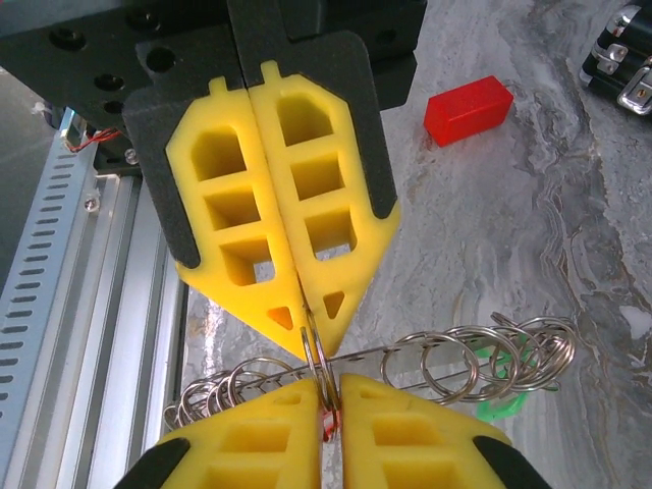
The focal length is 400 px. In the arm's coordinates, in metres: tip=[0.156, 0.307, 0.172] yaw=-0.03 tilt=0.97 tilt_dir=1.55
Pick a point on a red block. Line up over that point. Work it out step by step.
Red block: at (460, 112)
Spot straight below the gripper: (337, 441)
Gap right in the picture ≈ 0.100 m
Gap up in the picture ≈ 0.220 m
Picture right, in the arm's axes = (cos(yaw), sin(yaw)) = (cos(-0.03), sin(-0.03)) = (1.000, -0.030)
Picture up, in the arm's axes = (-sin(yaw), cos(yaw)) = (0.030, 1.000)
Move = gap right × picture right + gap up × picture up = 0.100 × (1.000, -0.030) + 0.220 × (0.030, 1.000) = (0.107, 0.217) m
Goal = tip + move = (0.156, 0.307) + (0.107, 0.217) = (0.263, 0.524) m
Distance to move = √(0.107² + 0.217²) = 0.242 m
Lined up before the move (within 0.02 m)? 0.242 ≥ 0.02, so no
